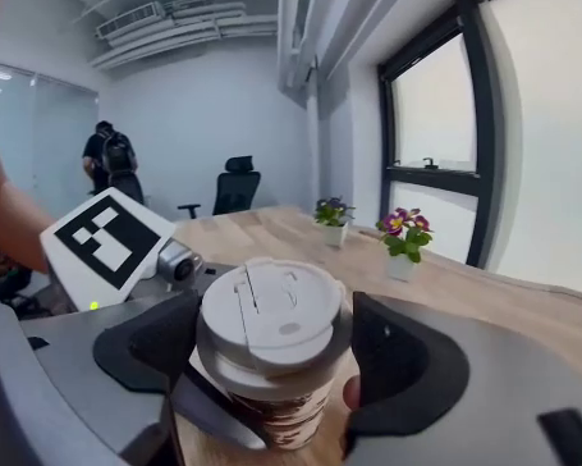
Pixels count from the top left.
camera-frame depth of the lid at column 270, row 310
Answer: About 0.09 meters from the camera.
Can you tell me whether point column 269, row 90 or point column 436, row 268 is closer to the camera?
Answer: Point column 436, row 268 is closest.
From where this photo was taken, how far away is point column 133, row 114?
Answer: 1.98 meters, roughly.
